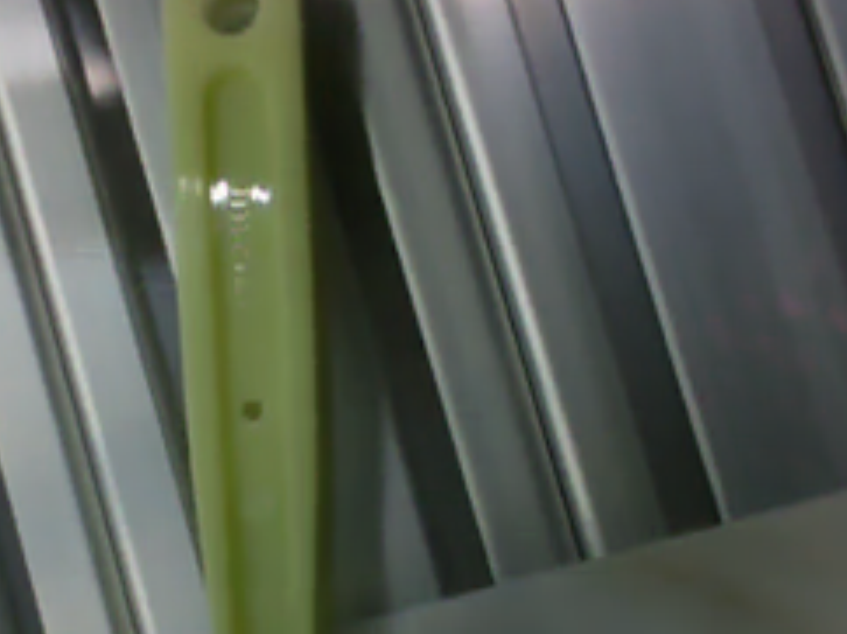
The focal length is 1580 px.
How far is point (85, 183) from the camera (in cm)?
28.4
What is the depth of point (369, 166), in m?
0.279
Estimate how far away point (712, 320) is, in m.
0.271
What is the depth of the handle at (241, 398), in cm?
27.3
